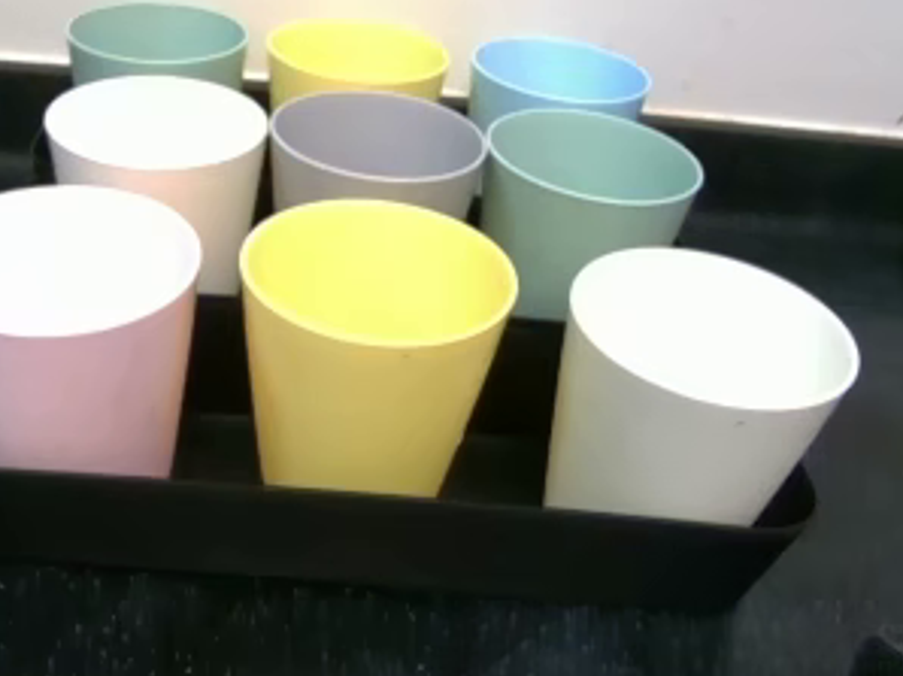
Prompt: A pointer held at the green cup at x=134, y=25 should indicate the white cup at x=704, y=350. Which way in the image does it aim horizontally, left or right?
Response: right

Prompt: Would it be incorrect to say the green cup at x=134, y=25 sits farther from the lens than the white cup at x=704, y=350?
Response: no

Prompt: Suppose two copies of the green cup at x=134, y=25 slid sideways at the same speed in opposite directions. Which way, left or right, is the one that exits the photo last going?
Response: right

Prompt: To make the yellow cup at x=383, y=283's bounding box enclose the white cup at x=704, y=350 as well, do you extend it on the left or right side?
Response: right

